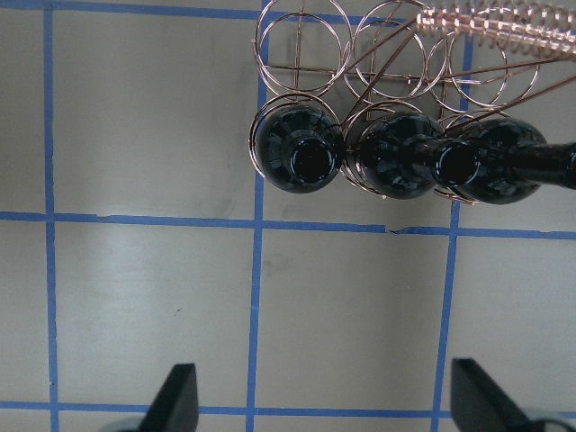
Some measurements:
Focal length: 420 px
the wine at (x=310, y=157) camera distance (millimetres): 237
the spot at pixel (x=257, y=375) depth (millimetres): 519
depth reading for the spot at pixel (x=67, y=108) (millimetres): 472
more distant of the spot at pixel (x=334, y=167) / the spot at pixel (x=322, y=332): spot at pixel (x=322, y=332)
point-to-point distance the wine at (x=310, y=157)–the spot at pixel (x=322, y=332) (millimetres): 332
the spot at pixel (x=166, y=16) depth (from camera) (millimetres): 463
